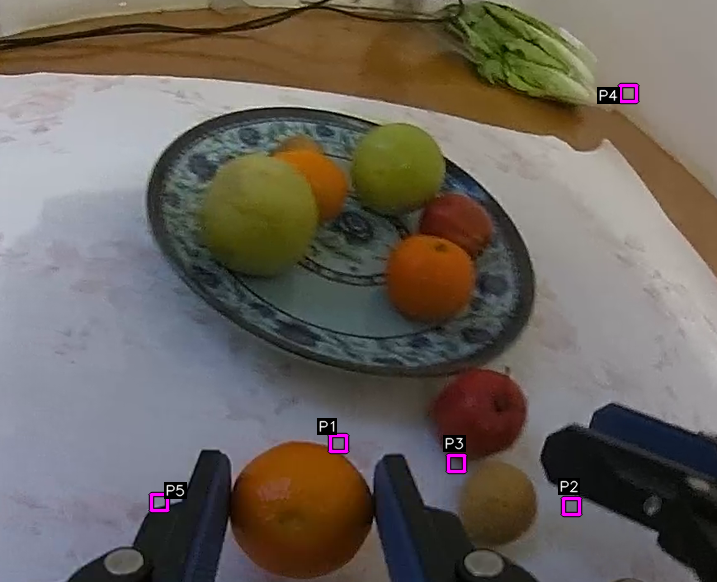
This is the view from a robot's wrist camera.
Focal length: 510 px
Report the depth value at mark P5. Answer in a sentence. I'd say 5.0 inches.
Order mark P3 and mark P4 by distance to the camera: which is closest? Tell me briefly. Closer: mark P3
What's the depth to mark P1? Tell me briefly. Looks like 6.3 inches.
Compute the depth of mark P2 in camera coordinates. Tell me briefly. Roughly 6.6 inches from the viewpoint.
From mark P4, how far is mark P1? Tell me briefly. Around 28.4 inches, point to point.
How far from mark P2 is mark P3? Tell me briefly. Approximately 2.1 inches.
